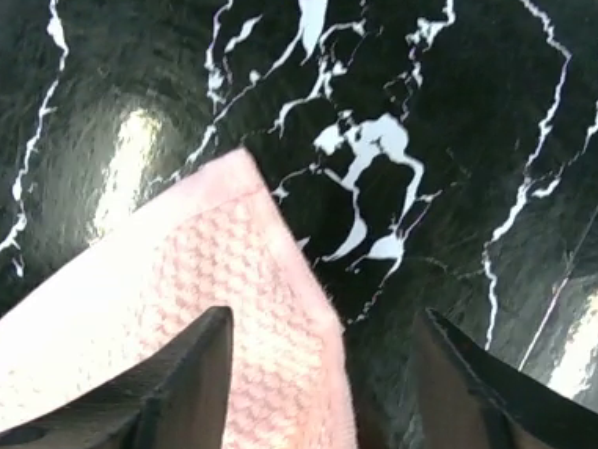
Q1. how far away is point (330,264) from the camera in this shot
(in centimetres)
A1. 17.3

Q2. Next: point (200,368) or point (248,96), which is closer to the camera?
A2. point (200,368)

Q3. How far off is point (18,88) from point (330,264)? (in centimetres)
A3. 9.7

